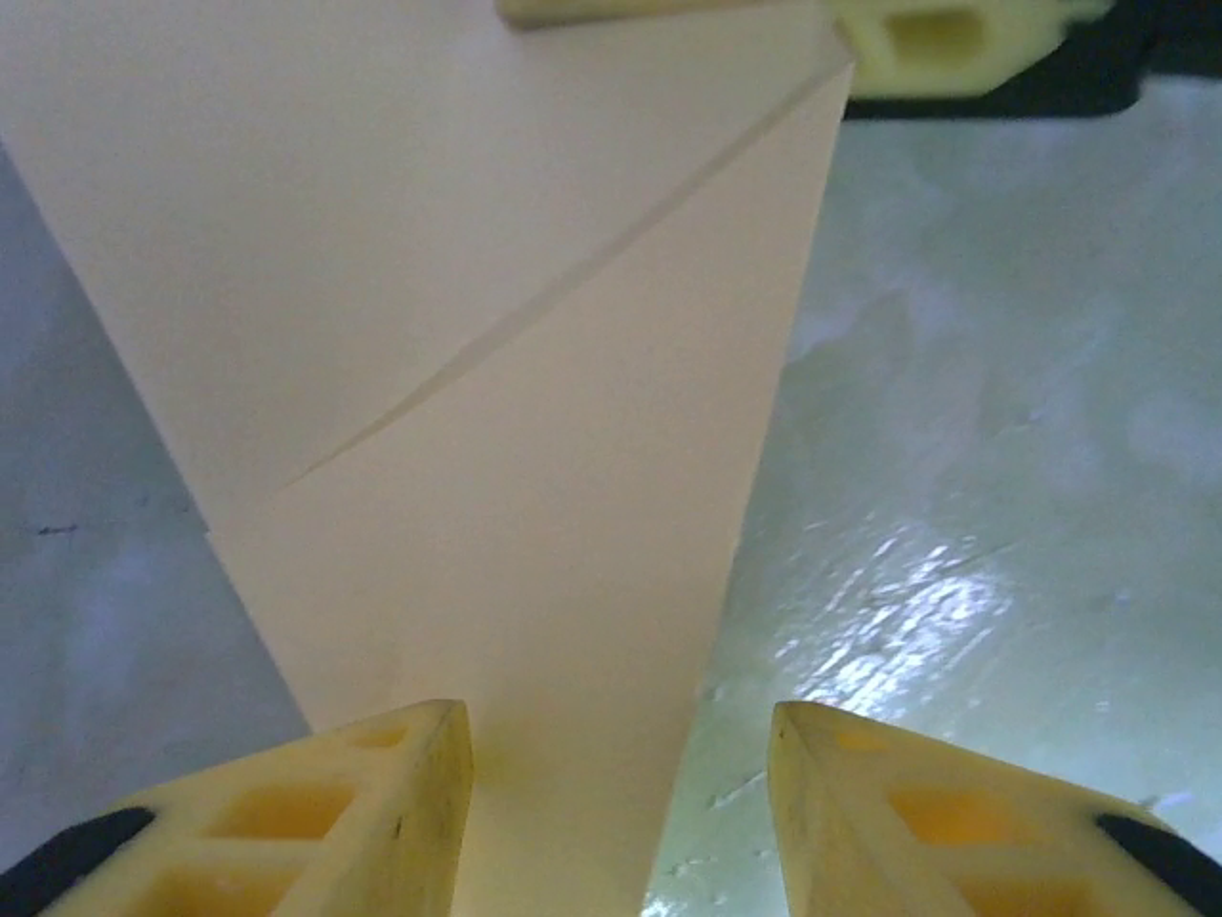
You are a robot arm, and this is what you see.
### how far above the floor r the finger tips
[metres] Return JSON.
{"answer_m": 0.015}

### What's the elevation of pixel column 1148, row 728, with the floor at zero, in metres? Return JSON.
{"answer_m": 0.000}

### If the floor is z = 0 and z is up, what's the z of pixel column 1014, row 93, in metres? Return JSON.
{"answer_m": 0.042}

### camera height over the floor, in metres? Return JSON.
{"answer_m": 0.111}

